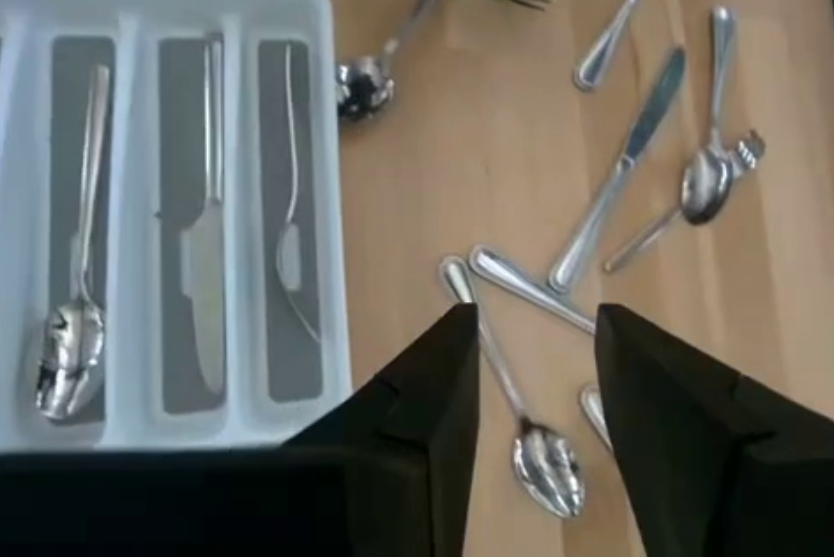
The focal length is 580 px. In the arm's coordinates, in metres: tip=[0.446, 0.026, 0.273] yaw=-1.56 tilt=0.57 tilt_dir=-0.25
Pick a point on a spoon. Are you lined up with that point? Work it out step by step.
Spoon: pixel (546, 467)
Spot straight below the gripper: (426, 348)
Offset right in the picture ≈ 0.077 m
Offset up in the picture ≈ -0.073 m
Picture right, in the arm's axes = (cos(yaw), sin(yaw)) = (cos(-1.56), sin(-1.56)) = (0.011, -1.000)
Picture up, in the arm's axes = (-sin(yaw), cos(yaw)) = (1.000, 0.011)
Move = offset right · picture right + offset up · picture up = 0.077 · (0.011, -1.000) + (-0.073) · (1.000, 0.011) = (-0.072, -0.078) m
New position = tip + move = (0.446, 0.026) + (-0.072, -0.078) = (0.374, -0.052) m
Distance to move = √((-0.072)² + (-0.078)²) = 0.106 m
Lined up (within 0.02 m)? 0.106 ≥ 0.02, so no
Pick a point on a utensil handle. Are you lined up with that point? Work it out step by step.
Utensil handle: pixel (492, 266)
Spot straight below the gripper: (426, 348)
Offset right in the picture ≈ 0.043 m
Offset up in the picture ≈ 0.056 m
Picture right, in the arm's axes = (cos(yaw), sin(yaw)) = (cos(-1.56), sin(-1.56)) = (0.011, -1.000)
Picture up, in the arm's axes = (-sin(yaw), cos(yaw)) = (1.000, 0.011)
Move = offset right · picture right + offset up · picture up = 0.043 · (0.011, -1.000) + 0.056 · (1.000, 0.011) = (0.056, -0.042) m
New position = tip + move = (0.446, 0.026) + (0.056, -0.042) = (0.502, -0.016) m
Distance to move = √(0.056² + (-0.042)²) = 0.070 m
Lined up (within 0.02 m)? 0.070 ≥ 0.02, so no
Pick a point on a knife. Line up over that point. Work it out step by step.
Knife: pixel (569, 266)
Spot straight below the gripper: (426, 348)
Offset right in the picture ≈ 0.099 m
Offset up in the picture ≈ 0.057 m
Picture right, in the arm's axes = (cos(yaw), sin(yaw)) = (cos(-1.56), sin(-1.56)) = (0.011, -1.000)
Picture up, in the arm's axes = (-sin(yaw), cos(yaw)) = (1.000, 0.011)
Move = offset right · picture right + offset up · picture up = 0.099 · (0.011, -1.000) + 0.057 · (1.000, 0.011) = (0.058, -0.098) m
New position = tip + move = (0.446, 0.026) + (0.058, -0.098) = (0.504, -0.072) m
Distance to move = √(0.058² + (-0.098)²) = 0.114 m
Already lined up (within 0.02 m)? 0.114 ≥ 0.02, so no
